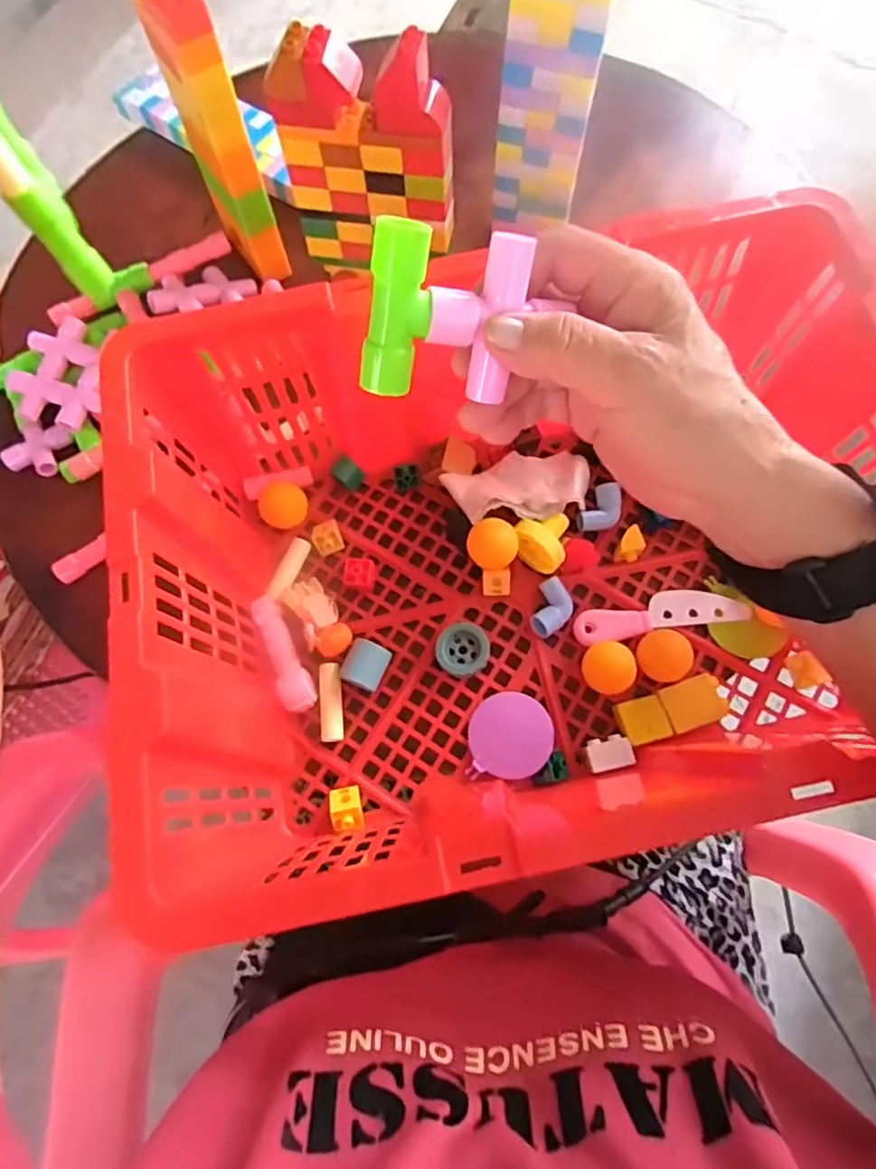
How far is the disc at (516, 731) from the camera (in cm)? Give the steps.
Edges: (511, 691), (511, 781)
Physical size across the view ≈ 6.2 cm
Apparent size = 781 − 691 = 90 px
Focal length ≈ 630 px
Distance from the camera = focal length × physical size / apparent size = 630 × 6.2 / 90 = 43.4 cm
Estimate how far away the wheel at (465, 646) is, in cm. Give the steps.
Edges: (463, 621), (463, 677)
Physical size across the view ≈ 4.1 cm
Apparent size = 677 − 621 = 56 px
Distance from the camera = focal length × physical size / apparent size = 630 × 4.1 / 56 = 46.1 cm
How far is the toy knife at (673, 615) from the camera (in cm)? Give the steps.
Edges: (573, 635), (748, 605)
Physical size across the view ≈ 12.9 cm
Apparent size = √((748 − 573)² + (635 − 605)²) = 178 px
Distance from the camera = focal length × physical size / apparent size = 630 × 12.9 / 178 = 45.7 cm
